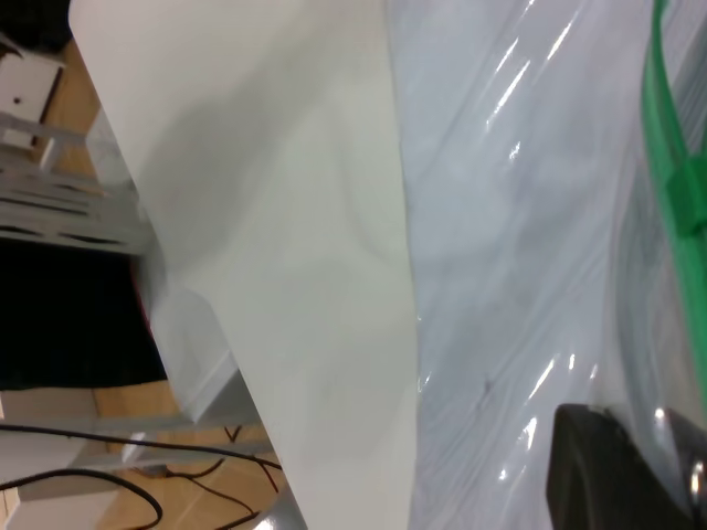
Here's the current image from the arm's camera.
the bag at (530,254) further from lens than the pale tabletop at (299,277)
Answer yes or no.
no
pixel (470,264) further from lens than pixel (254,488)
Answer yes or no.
no
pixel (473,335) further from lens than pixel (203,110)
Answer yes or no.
no
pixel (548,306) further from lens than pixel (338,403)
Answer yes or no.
no
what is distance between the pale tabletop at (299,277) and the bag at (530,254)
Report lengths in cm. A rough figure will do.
approximately 15 centimeters
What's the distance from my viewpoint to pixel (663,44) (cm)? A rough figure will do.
approximately 25 centimeters
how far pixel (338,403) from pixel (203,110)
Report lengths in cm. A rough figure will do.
approximately 25 centimeters
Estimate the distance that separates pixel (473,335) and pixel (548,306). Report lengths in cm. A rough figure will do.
approximately 4 centimeters
